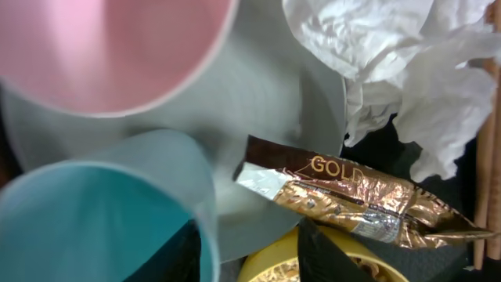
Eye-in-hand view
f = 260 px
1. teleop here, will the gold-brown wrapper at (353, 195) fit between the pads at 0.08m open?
Yes.
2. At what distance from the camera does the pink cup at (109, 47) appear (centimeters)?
Approximately 14.4cm.
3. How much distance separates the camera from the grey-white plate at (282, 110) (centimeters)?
Approximately 15.8cm.
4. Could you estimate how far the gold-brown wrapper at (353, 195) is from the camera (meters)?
Approximately 0.139m.
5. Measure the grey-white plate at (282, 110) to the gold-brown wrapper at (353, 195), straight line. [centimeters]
Approximately 6.4cm.
